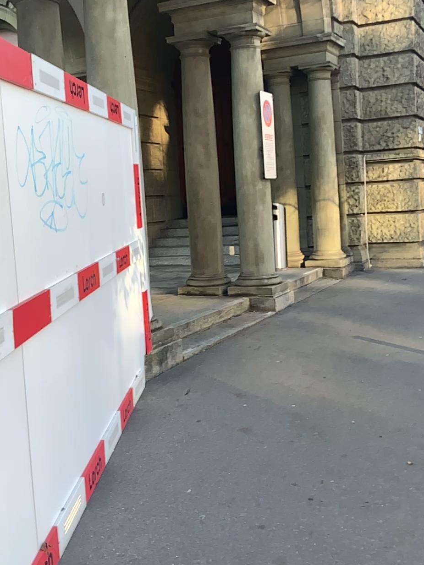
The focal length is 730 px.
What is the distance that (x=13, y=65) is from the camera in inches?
110

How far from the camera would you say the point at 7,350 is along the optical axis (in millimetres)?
2612

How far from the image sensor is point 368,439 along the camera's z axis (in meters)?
4.29

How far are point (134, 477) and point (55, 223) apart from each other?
1478mm

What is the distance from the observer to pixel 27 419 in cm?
284

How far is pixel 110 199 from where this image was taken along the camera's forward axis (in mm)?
4377

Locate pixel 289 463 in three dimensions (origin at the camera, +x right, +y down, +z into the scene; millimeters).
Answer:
(419, 981, 4016)

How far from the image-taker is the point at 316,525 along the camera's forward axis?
10.9ft

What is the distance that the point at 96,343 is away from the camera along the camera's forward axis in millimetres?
4076

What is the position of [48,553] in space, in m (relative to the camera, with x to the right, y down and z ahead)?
(-0.63, 1.03, 2.87)

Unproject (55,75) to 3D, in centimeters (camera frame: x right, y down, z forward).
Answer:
(-73, -97, 338)

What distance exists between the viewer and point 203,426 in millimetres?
4700

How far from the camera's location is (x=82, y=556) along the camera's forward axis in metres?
3.15
